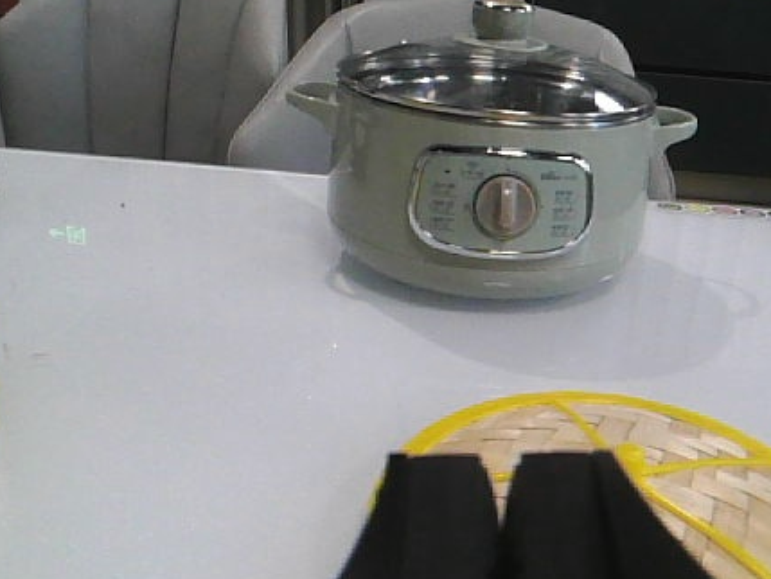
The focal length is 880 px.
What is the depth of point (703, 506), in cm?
37.8
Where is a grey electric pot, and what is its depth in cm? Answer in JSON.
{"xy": [491, 173], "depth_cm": 56.4}
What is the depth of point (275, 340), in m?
0.56
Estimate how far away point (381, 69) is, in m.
0.63
